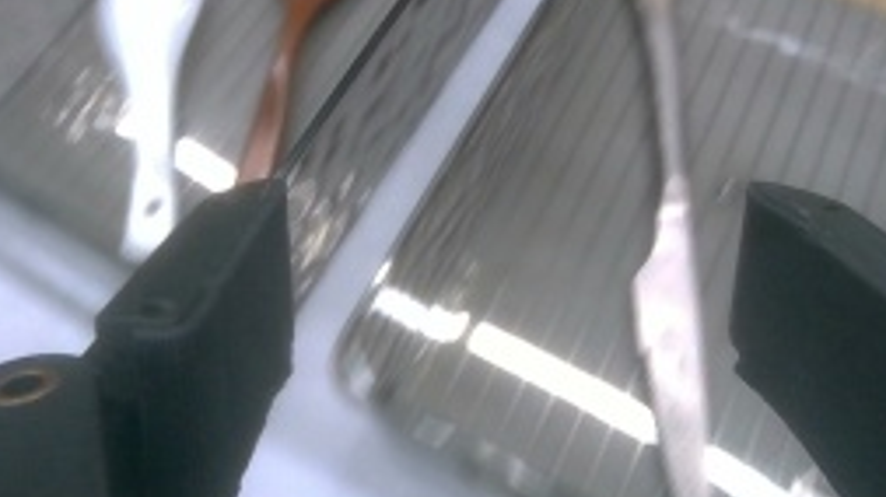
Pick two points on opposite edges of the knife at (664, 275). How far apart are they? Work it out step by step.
Physical size ≈ 2.0 cm
Endpoints: (633, 279), (693, 273)
Size in the image = sqrt((693 - 633)^2 + (279 - 273)^2) = 60 px
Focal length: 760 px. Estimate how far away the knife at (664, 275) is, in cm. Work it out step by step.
Depth = focal length * physical size / size in the image = 760 * 2.0 / 60 = 25.3 cm
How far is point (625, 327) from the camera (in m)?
0.26
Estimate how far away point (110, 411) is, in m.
0.07
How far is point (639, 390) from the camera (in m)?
0.25
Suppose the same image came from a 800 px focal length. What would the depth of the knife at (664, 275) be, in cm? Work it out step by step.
Depth = focal length * physical size / size in the image = 800 * 2.0 / 60 = 26.7 cm
